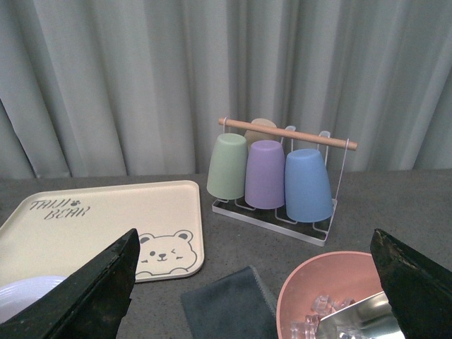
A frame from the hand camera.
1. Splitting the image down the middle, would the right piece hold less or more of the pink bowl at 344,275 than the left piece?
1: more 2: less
1
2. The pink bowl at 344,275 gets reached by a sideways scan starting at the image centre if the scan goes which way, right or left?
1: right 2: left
1
